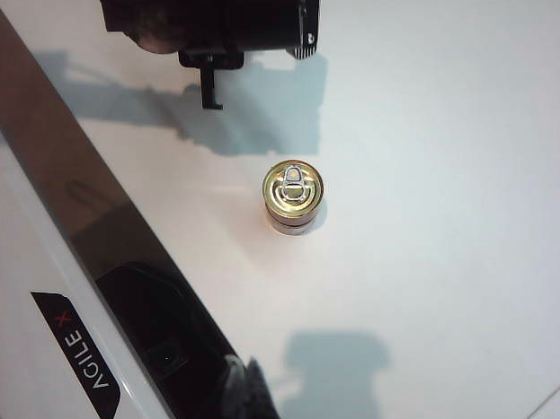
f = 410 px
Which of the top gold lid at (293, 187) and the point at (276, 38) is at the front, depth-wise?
point at (276, 38)
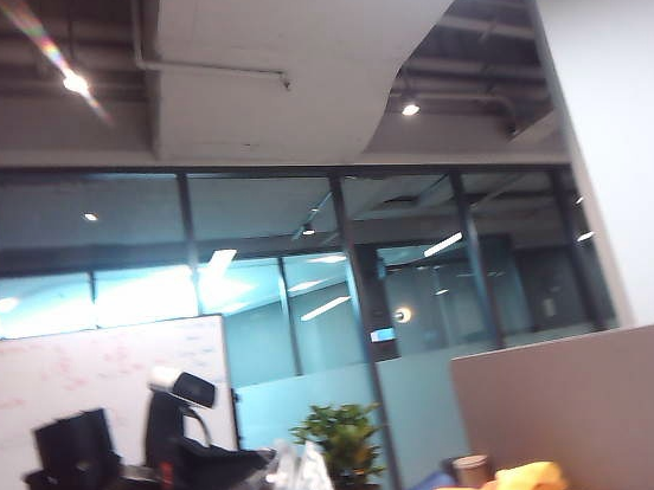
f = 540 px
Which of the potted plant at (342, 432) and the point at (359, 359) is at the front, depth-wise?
potted plant at (342, 432)
